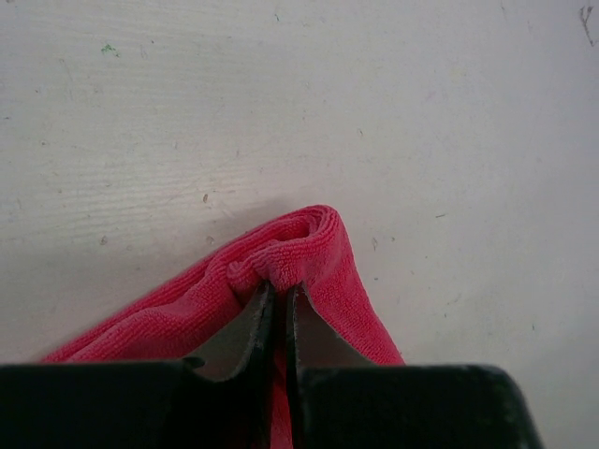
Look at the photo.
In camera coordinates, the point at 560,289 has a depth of 32.8 cm.
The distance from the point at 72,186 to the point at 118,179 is 1.6 cm.
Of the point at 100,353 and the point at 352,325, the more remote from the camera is the point at 352,325.
